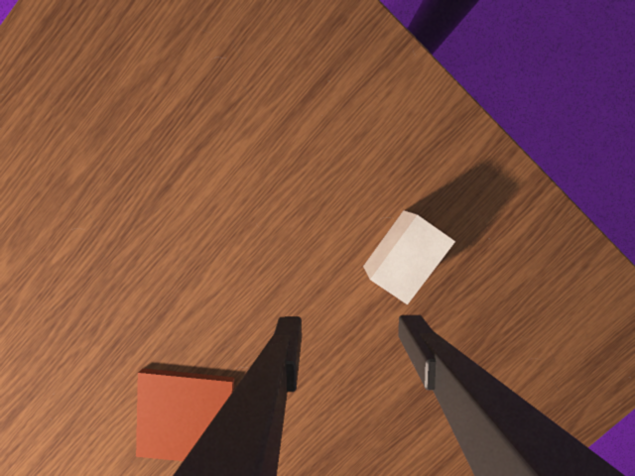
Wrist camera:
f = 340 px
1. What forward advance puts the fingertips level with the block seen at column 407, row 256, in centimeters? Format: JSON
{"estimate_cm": 10.9}
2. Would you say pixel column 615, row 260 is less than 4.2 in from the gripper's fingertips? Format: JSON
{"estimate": false}
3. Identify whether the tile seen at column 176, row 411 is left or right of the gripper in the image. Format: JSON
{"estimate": "left"}
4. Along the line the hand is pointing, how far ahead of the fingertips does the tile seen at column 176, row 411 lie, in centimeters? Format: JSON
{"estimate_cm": 14.0}
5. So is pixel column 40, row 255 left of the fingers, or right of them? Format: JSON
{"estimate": "left"}
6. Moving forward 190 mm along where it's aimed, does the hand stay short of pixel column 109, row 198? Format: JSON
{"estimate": false}
